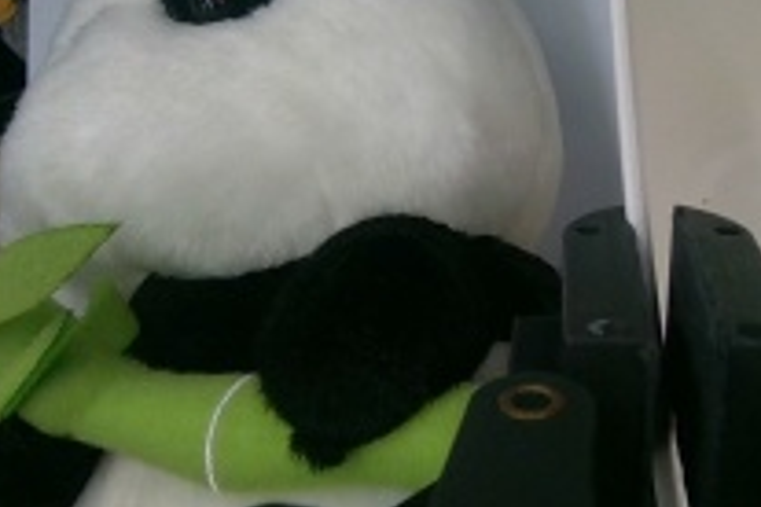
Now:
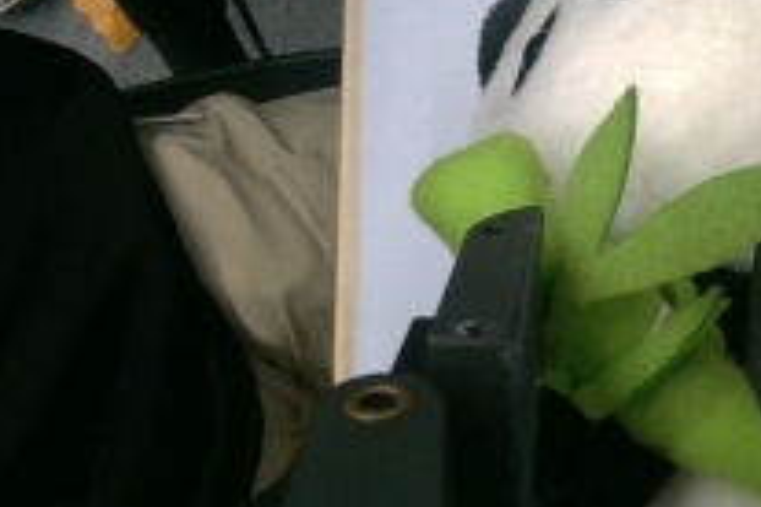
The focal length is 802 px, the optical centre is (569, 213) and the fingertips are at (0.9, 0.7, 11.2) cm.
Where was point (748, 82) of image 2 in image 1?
[137, 130]
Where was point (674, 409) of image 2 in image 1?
[60, 405]
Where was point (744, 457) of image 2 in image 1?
[123, 431]
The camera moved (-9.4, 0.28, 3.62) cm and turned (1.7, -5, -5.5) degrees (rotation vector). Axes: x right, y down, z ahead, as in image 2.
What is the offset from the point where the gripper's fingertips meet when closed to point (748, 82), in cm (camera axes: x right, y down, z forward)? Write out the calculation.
Same point in image 1: (137, 130)
Lens distortion: small
Without the rotation = (137, 130) rotated by (-1.7, 5, 5.5) degrees = (233, 121)
Parallax in x = 233 - 748 = -515 px
Pixels from centre = 233 - 569 = -336 px
Depth = (focal length · move right - pixels from centre · move ahead) / parallax = (802 · (-9.4) - (-336) · 3.62) / (-515) = (-7538.8 - (-1216.32)) / (-515) = -6322.48 / (-515) = 12.3 cm
Right of the camera = (x - centre x) · depth / focal length = (748 - 569) · 12.3 / 802 = 2.7 cm
Down from the camera = (y - centre y) · depth / focal length = (82 - 213) · 12.3 / 802 = -2.0 cm
From the fingertips = (right, down, depth) - fingertips = (2.7, -2.0, 12.3) - (0.9, 0.7, 11.2) = (1.8, -2.7, 1.1) cm
Between the fingers? no
